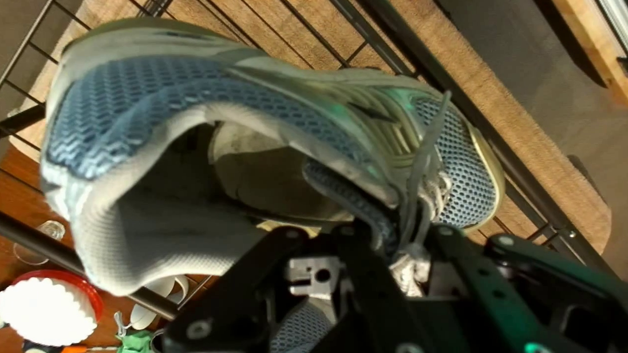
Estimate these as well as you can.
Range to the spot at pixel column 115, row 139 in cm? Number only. 11.4
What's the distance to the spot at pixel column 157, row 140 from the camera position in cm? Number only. 11.8
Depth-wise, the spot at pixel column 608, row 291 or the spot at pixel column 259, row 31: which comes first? spot at pixel column 608, row 291
